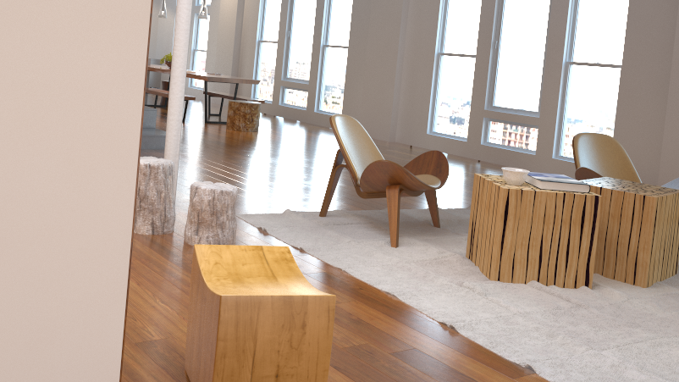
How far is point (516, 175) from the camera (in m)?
4.141
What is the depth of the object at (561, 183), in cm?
424.8
